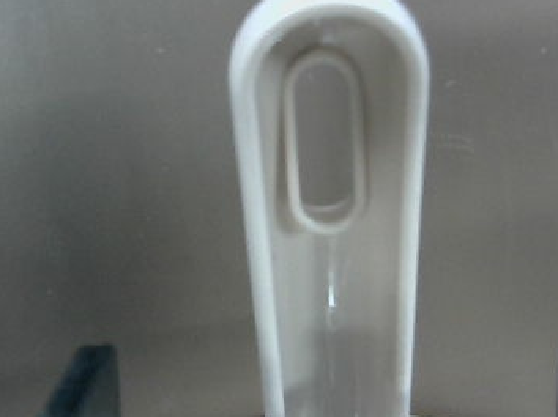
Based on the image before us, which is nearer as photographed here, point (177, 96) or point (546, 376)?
point (177, 96)

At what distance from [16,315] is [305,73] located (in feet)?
0.375

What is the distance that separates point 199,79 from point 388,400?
11.1cm

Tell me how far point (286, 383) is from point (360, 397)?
0.023 m

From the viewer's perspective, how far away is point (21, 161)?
21.3 centimetres

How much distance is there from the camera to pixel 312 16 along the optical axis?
19.6cm

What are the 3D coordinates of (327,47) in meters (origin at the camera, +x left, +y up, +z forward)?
(-0.013, 0.045, 0.203)

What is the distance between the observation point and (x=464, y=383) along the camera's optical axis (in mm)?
235

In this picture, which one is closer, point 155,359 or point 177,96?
point 177,96

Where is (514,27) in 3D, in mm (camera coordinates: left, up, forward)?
(-66, 51, 203)

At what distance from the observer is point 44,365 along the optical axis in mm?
232

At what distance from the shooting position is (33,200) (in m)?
0.216

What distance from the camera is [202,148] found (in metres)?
0.212

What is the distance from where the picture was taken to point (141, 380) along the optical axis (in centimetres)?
23.4

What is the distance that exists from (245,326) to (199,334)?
14 mm

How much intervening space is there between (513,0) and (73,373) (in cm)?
15.0

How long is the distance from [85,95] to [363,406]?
0.404 feet

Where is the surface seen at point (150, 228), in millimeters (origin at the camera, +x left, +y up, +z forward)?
(38, -6, 219)

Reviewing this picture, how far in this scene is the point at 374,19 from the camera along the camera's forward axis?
0.659ft

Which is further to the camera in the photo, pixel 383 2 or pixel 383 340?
pixel 383 340

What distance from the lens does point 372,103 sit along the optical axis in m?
0.208
